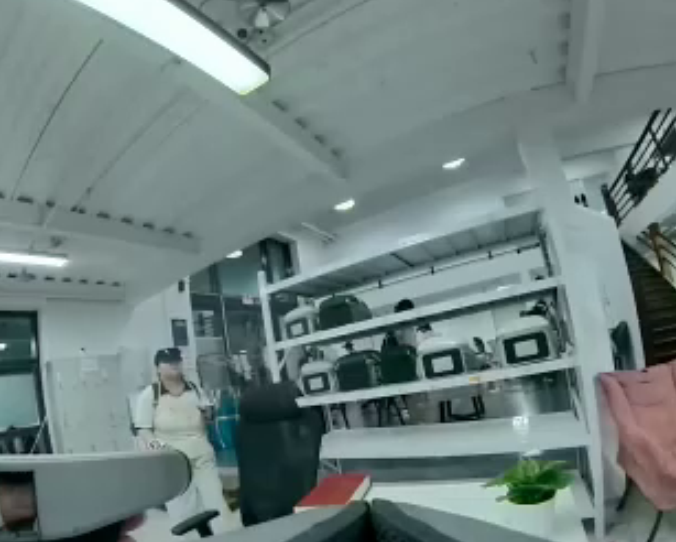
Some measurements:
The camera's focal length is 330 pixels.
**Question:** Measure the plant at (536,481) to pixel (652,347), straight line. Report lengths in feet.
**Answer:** roughly 13.9 ft

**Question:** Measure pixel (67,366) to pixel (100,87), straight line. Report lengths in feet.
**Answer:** roughly 10.9 ft

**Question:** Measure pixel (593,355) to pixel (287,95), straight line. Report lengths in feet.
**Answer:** roughly 8.2 ft

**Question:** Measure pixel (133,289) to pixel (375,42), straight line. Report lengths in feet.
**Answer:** roughly 14.5 ft

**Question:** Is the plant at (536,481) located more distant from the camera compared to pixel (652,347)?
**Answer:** No.

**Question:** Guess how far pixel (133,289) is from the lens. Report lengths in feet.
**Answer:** 14.8 ft, roughly.

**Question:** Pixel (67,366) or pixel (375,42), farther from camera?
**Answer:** Pixel (67,366) is the more distant one.

